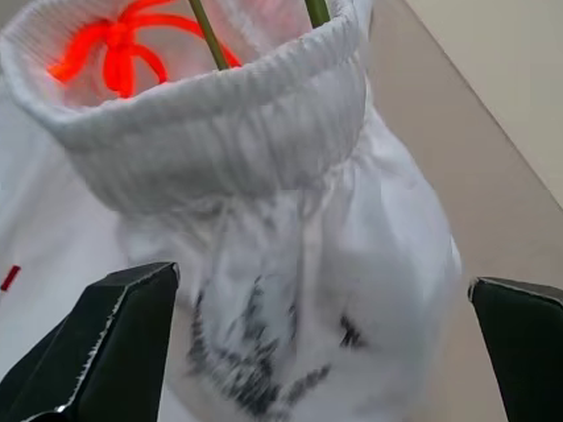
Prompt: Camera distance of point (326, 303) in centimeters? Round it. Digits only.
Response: 11

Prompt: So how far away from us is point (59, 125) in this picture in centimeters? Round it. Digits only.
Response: 11

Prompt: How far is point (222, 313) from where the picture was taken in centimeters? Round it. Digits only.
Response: 12

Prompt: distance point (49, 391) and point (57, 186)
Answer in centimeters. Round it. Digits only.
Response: 25

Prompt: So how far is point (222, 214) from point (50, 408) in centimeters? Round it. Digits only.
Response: 7

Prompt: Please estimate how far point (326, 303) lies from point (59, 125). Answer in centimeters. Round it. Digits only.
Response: 7

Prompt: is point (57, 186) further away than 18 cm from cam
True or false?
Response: true

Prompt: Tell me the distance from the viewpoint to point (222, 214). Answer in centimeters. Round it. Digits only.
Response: 12

